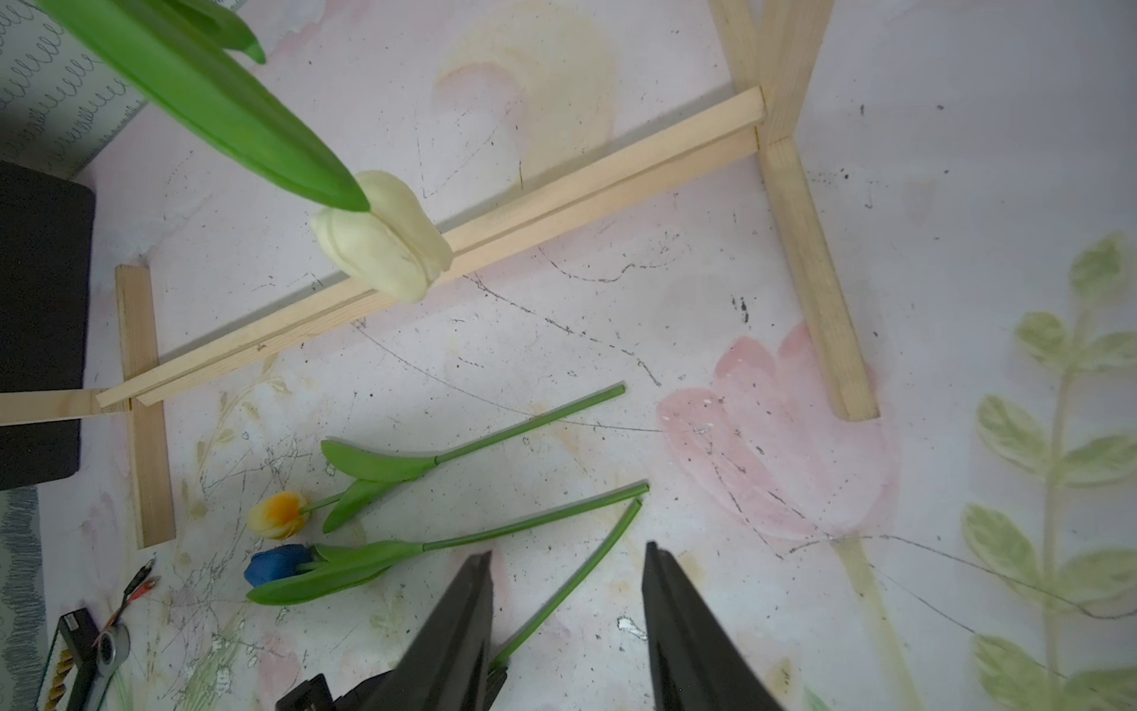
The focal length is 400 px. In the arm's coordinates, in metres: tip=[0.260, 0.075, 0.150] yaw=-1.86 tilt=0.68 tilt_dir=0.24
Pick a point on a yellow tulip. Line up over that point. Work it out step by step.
Yellow tulip: pixel (278, 519)
Spot straight below the gripper: (657, 472)
Error right in the image ≈ -0.278 m
Error up in the image ≈ -0.050 m
Image right, in the arm's axes = (cos(yaw), sin(yaw)) = (cos(-1.86), sin(-1.86)) = (-0.285, -0.958)
Image up, in the arm's axes = (-sin(yaw), cos(yaw)) = (0.958, -0.285)
Move = error right × image right + error up × image up = -0.278 × (-0.285, -0.958) + (-0.050) × (0.958, -0.285) = (0.031, 0.281) m
Target = tip + move = (0.260, 0.075) + (0.031, 0.281) = (0.291, 0.356) m
Distance to move = √(0.031² + 0.281²) = 0.283 m
Already lined up (within 0.02 m)? 0.283 ≥ 0.02, so no
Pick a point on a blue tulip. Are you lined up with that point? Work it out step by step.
Blue tulip: pixel (274, 564)
Spot straight below the gripper: (657, 472)
Error right in the image ≈ -0.274 m
Error up in the image ≈ -0.078 m
Image right, in the arm's axes = (cos(yaw), sin(yaw)) = (cos(-1.86), sin(-1.86)) = (-0.285, -0.958)
Image up, in the arm's axes = (-sin(yaw), cos(yaw)) = (0.958, -0.285)
Move = error right × image right + error up × image up = -0.274 × (-0.285, -0.958) + (-0.078) × (0.958, -0.285) = (0.003, 0.285) m
Target = tip + move = (0.260, 0.075) + (0.003, 0.285) = (0.263, 0.360) m
Distance to move = √(0.003² + 0.285²) = 0.285 m
Lined up (within 0.02 m)? 0.285 ≥ 0.02, so no
